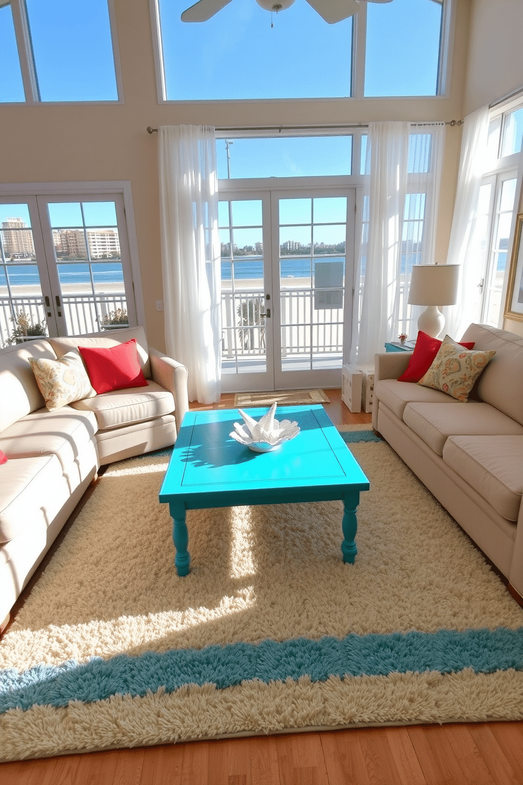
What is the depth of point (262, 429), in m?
2.607
